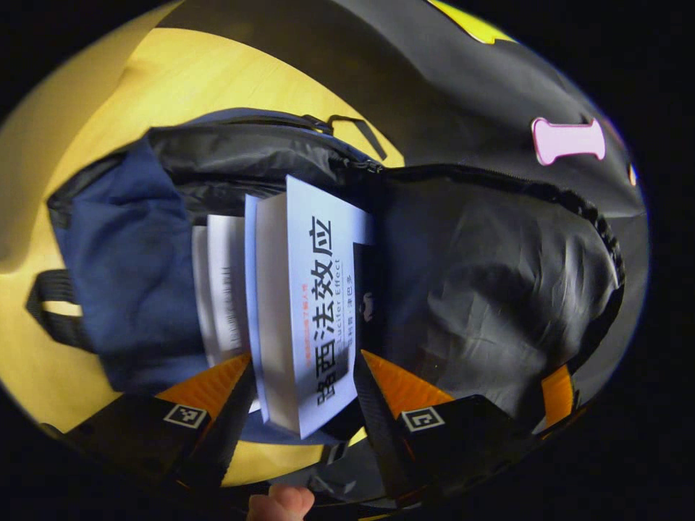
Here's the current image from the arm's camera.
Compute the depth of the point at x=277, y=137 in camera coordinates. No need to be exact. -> 14 centimeters
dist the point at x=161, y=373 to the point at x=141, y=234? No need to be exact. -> 11 centimeters
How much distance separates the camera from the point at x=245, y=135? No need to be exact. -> 13 centimeters
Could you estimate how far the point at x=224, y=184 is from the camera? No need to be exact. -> 14 centimeters
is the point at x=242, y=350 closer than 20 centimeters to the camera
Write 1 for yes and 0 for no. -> 1
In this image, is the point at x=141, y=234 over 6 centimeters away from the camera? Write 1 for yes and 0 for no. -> 1
